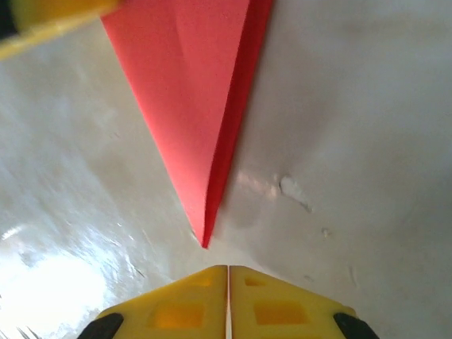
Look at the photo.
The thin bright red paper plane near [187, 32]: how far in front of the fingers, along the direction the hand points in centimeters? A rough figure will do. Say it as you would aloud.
Three centimetres.
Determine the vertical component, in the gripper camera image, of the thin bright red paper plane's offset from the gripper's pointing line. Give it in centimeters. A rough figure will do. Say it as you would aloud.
Seven centimetres up.
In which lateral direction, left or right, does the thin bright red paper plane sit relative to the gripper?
Left.
